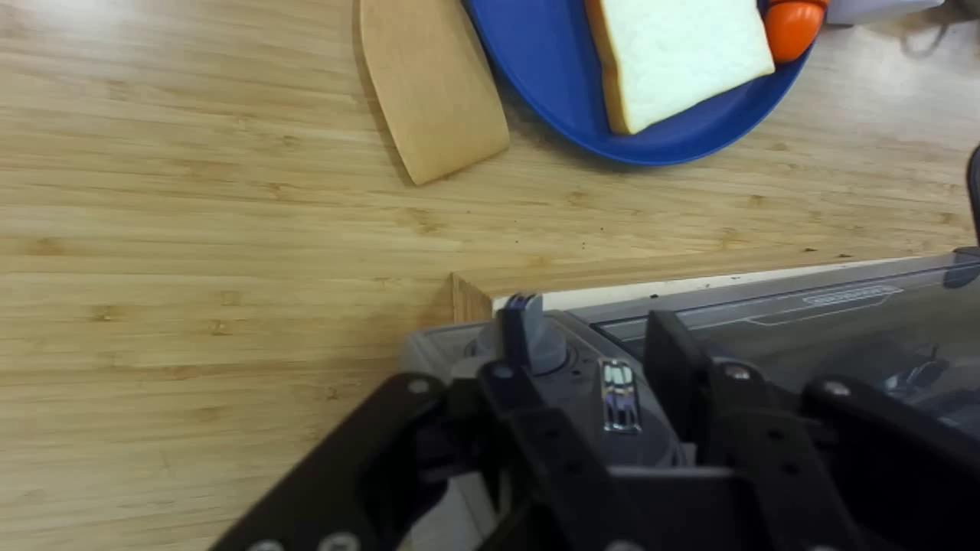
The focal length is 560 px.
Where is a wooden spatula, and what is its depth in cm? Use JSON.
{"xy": [423, 52], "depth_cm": 28.3}
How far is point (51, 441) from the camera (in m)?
0.270
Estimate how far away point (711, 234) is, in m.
0.384
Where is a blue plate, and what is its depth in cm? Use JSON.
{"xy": [536, 35], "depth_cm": 30.8}
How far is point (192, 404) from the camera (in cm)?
29.0
